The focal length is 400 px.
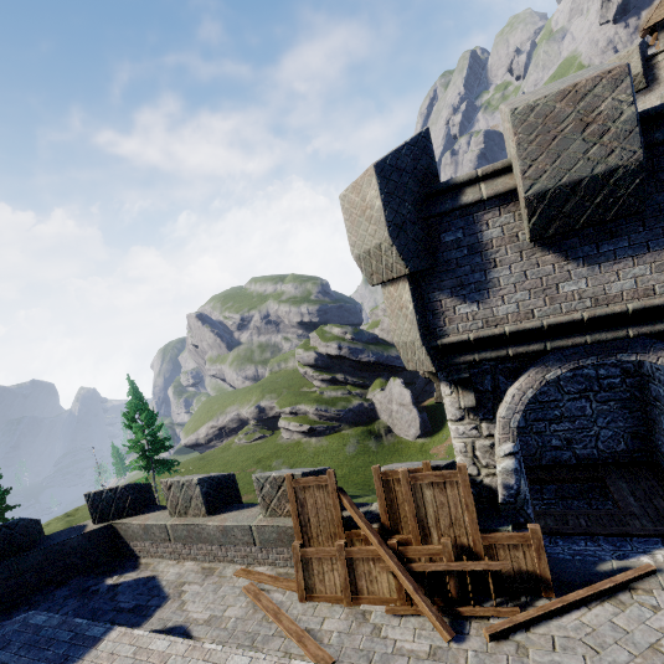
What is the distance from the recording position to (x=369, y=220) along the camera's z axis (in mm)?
6884

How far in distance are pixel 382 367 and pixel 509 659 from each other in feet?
195

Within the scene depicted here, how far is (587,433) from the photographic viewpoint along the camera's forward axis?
10335mm

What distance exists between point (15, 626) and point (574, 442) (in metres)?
13.0

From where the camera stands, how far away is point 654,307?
5.83 m

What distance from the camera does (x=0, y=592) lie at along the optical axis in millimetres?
9454

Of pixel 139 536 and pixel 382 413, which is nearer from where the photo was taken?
pixel 139 536

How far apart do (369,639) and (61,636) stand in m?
5.25

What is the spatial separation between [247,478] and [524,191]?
49.8 meters

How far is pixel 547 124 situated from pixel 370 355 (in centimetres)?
5766

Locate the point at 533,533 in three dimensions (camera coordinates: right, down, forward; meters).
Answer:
(3.27, 3.30, 6.50)

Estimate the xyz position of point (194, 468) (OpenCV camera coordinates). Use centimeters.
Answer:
(-2044, 2023, 5649)

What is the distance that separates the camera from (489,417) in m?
7.30

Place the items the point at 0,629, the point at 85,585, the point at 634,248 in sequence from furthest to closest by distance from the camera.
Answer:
the point at 85,585
the point at 0,629
the point at 634,248

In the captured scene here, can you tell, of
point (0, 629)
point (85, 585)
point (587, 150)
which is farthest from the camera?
point (85, 585)

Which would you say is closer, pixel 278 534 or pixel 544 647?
pixel 544 647

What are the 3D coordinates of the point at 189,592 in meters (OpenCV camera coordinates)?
(-3.20, 5.84, 8.37)

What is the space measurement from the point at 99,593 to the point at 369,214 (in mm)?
10729

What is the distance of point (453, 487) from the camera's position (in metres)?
6.99

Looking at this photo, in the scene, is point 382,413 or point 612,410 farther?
point 382,413

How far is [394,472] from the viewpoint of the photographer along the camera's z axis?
747cm

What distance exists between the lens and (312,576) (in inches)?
293

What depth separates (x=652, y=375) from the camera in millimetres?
9121
